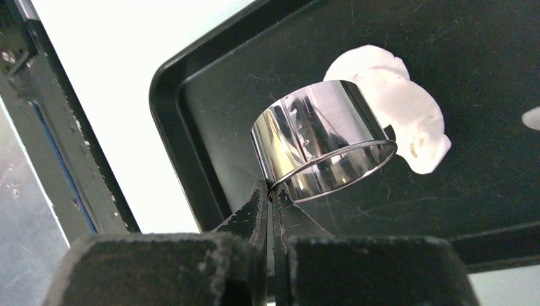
Operator: Of the two, the steel cup and the dough, which is closest to the camera?
Robot: The steel cup
Operator: Tell me the width of the steel cup in the real world. Answer in cm.
Robot: About 5.8 cm
Operator: Straight-line distance, the steel cup at pixel column 321, row 148 to the dough at pixel column 398, row 102? Answer in cm.
Robot: About 11.4 cm
